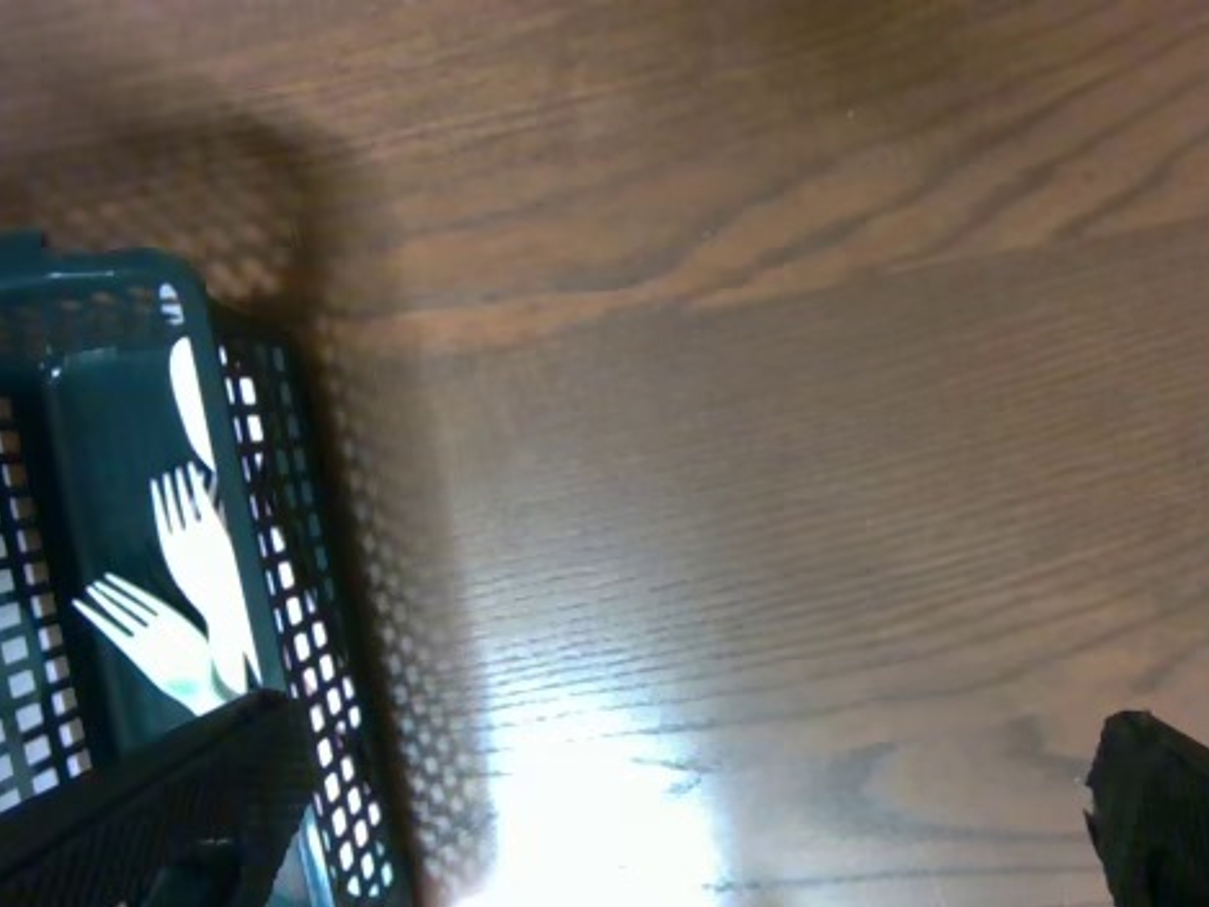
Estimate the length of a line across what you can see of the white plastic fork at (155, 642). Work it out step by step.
Real size ≈ 2.5 cm
Edges: (137, 663), (181, 616)
Size in the image = √((181 - 137)² + (663 - 616)²) = 64 px
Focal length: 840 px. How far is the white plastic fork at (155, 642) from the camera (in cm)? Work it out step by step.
Depth = focal length · real size / size in the image = 840 · 2.5 / 64 = 32.8 cm
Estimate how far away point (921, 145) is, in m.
0.312
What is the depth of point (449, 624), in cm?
32.7
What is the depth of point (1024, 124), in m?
0.311
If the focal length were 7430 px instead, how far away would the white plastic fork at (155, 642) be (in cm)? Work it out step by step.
Depth = focal length · real size / size in the image = 7430 · 2.5 / 64 = 290.2 cm
